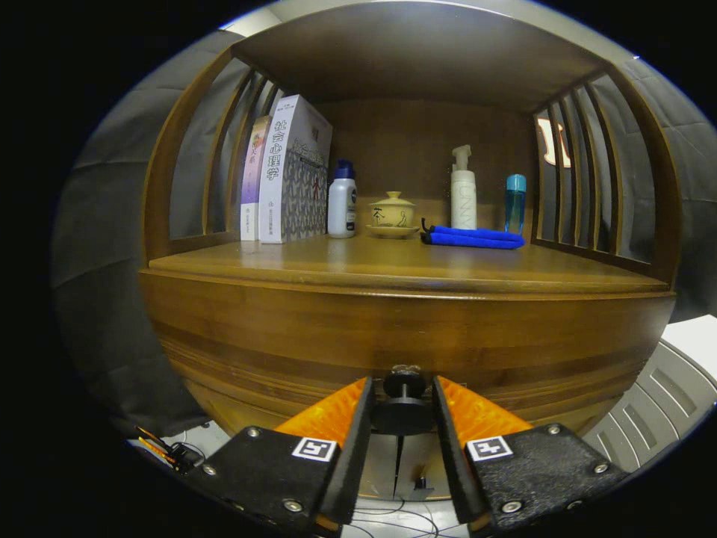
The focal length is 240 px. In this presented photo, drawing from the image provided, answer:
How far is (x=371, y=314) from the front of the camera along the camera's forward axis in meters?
0.15

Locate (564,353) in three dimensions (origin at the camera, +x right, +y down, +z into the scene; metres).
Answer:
(0.153, 0.075, 0.126)

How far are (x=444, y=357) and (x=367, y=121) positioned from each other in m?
0.53

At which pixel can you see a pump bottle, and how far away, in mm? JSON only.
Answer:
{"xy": [463, 190], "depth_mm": 362}

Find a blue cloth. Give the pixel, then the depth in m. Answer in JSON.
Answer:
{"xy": [473, 237], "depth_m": 0.300}

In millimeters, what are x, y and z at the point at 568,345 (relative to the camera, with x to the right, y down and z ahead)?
(155, 66, 124)

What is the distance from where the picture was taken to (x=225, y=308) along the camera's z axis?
0.553 feet

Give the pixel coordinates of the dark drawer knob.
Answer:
(404, 385)

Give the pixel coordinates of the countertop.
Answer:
[335, 261]

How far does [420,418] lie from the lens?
0.349 ft

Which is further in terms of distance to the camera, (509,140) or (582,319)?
(509,140)

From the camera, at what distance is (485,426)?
7.0cm

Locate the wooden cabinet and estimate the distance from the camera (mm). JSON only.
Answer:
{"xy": [402, 329], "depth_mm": 145}

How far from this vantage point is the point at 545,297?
0.407ft

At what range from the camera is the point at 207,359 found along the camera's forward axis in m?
0.19

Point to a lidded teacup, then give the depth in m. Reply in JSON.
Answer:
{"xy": [392, 213], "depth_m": 0.357}

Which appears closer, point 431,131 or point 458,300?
point 458,300

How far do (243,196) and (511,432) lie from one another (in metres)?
0.42

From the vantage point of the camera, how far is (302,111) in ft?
0.92

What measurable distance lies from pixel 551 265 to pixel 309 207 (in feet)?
1.14

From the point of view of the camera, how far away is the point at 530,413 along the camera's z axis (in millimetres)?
138

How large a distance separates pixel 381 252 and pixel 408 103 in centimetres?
44.0

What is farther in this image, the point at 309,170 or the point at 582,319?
the point at 309,170
